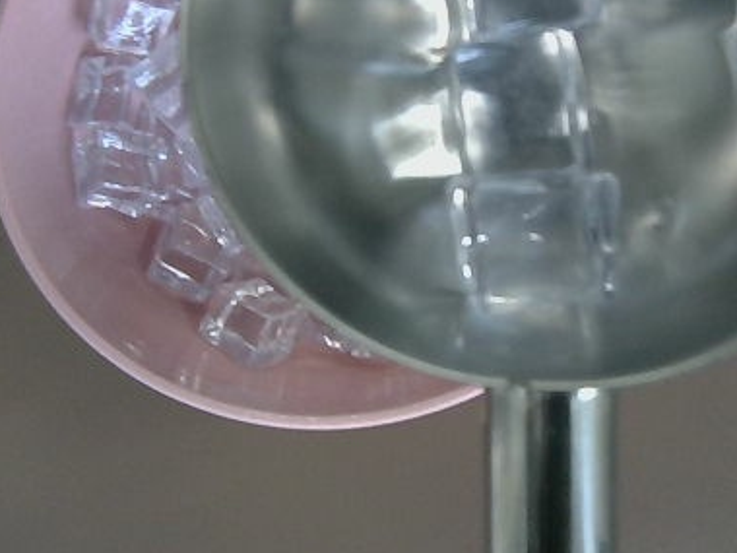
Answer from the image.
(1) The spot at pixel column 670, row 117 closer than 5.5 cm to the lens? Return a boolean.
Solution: false
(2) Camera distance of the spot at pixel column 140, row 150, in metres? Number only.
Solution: 0.290
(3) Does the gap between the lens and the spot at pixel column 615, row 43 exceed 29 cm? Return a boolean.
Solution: false
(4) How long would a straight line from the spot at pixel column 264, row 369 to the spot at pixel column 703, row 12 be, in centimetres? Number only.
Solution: 19.0
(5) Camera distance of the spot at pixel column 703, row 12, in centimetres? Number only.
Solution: 11.6
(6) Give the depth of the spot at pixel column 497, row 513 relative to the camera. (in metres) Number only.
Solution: 0.120
